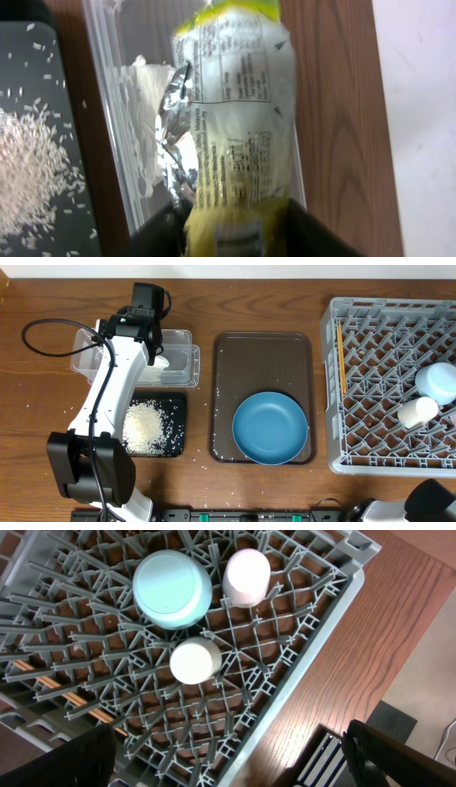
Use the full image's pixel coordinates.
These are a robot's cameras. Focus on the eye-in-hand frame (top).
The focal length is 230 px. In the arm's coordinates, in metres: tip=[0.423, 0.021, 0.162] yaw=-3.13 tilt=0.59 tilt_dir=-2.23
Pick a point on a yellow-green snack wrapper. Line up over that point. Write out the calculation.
Yellow-green snack wrapper: at (235, 122)
Going straight down, the gripper lands at: (226, 210)
Gap right in the image ≈ -0.006 m (as if seen from straight overhead; perspective puts the point's pixel right of the landing spot)
Gap up in the image ≈ 0.036 m
Image right, in the arm's axes = (cos(yaw), sin(yaw)) = (cos(-3.13), sin(-3.13)) = (-1.000, -0.012)
Image up, in the arm's axes = (-sin(yaw), cos(yaw)) = (0.012, -1.000)
Move = gap right · image right + gap up · image up = -0.006 · (-1.000, -0.012) + 0.036 · (0.012, -1.000) = (0.006, -0.036) m
Target = tip + move = (0.423, 0.021) + (0.006, -0.036) = (0.429, -0.015) m
Length of the move = √(0.006² + (-0.036)²) = 0.036 m
Lined up before moving (within 0.02 m)? 0.036 ≥ 0.02, so no
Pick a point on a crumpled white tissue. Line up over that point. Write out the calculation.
Crumpled white tissue: at (146, 93)
Going straight down, the gripper lands at: (226, 210)
Gap right in the image ≈ -0.024 m
Gap up in the image ≈ 0.068 m
Image right, in the arm's axes = (cos(yaw), sin(yaw)) = (cos(-3.13), sin(-3.13)) = (-1.000, -0.012)
Image up, in the arm's axes = (-sin(yaw), cos(yaw)) = (0.012, -1.000)
Move = gap right · image right + gap up · image up = -0.024 · (-1.000, -0.012) + 0.068 · (0.012, -1.000) = (0.025, -0.068) m
Target = tip + move = (0.423, 0.021) + (0.025, -0.068) = (0.448, -0.047) m
Length of the move = √(0.025² + (-0.068)²) = 0.072 m
Lined up before moving (within 0.02 m)? 0.072 ≥ 0.02, so no
